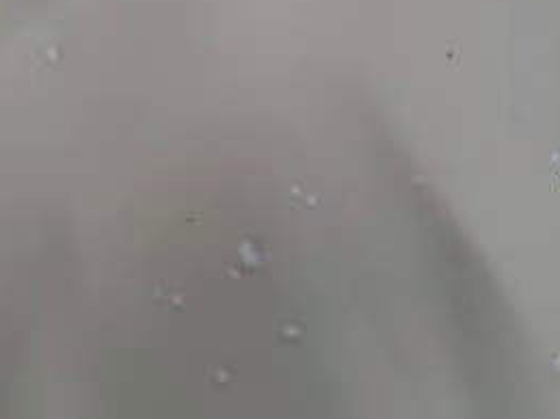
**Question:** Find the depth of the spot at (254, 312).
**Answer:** 16.3 centimeters

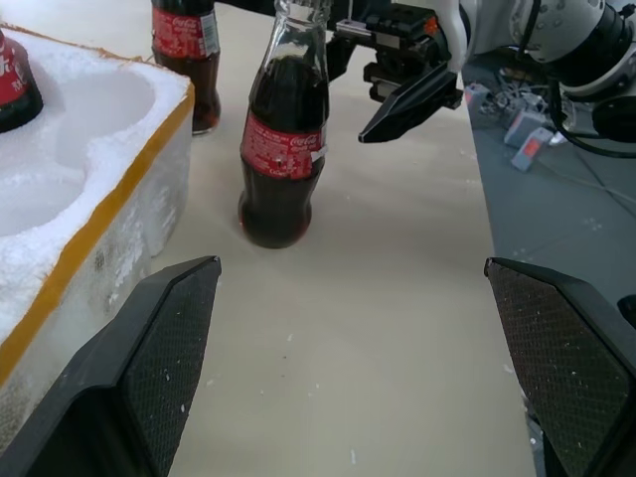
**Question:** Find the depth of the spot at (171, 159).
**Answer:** 24.1 centimeters

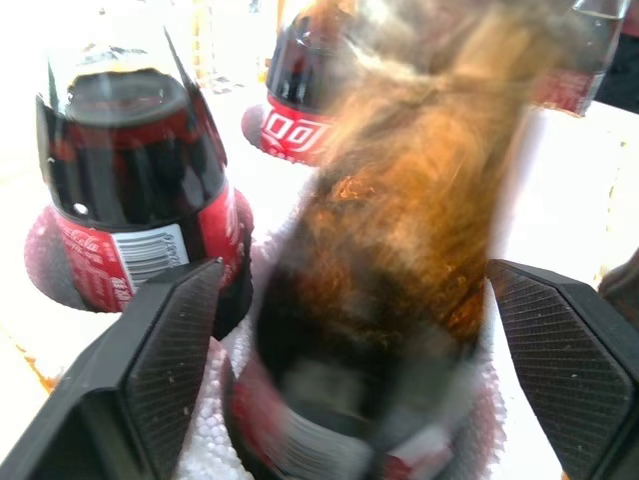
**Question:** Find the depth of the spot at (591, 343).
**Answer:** 6.5 centimeters

